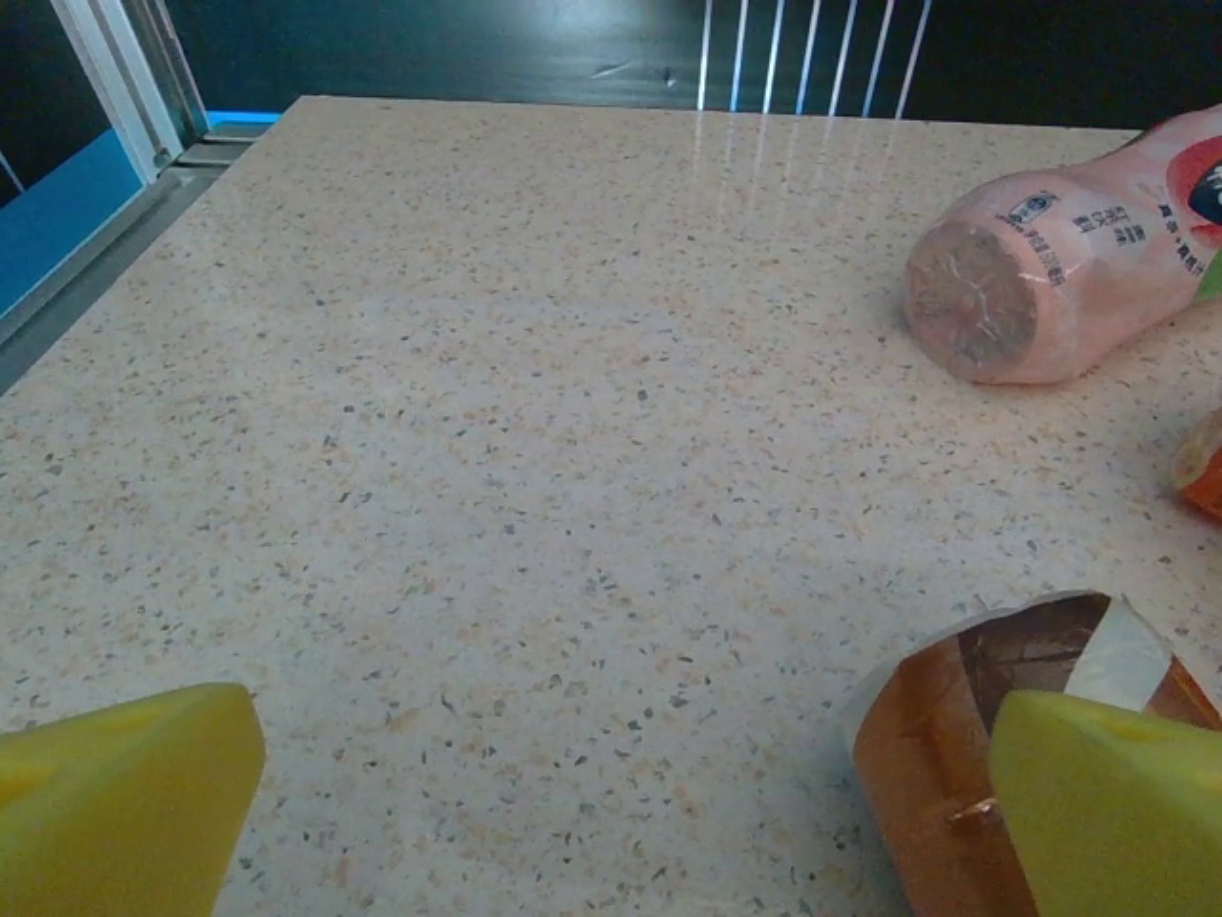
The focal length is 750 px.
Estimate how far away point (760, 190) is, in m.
0.35
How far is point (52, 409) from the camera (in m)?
0.25
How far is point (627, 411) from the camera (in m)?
0.25
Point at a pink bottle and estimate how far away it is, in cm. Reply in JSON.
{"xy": [1045, 268], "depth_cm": 21.9}
